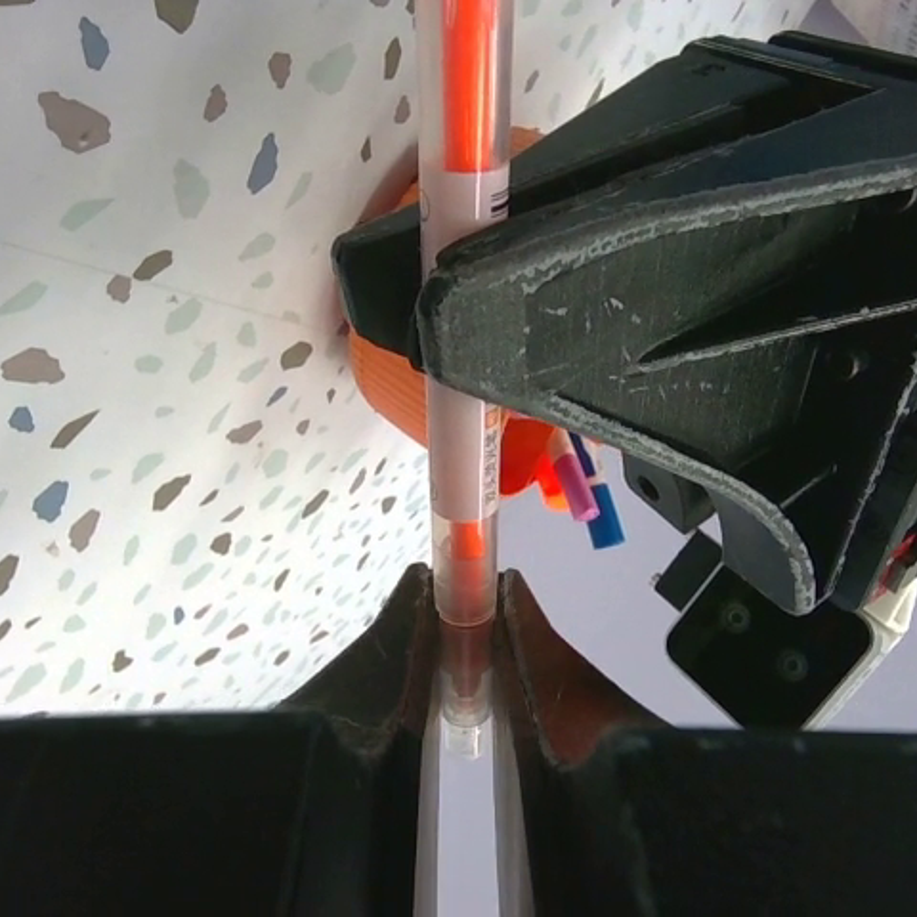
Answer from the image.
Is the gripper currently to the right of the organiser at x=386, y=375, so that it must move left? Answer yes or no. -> yes
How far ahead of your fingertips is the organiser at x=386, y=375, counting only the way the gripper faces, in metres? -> around 0.144 metres
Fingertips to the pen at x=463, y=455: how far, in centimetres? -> around 5.4 centimetres
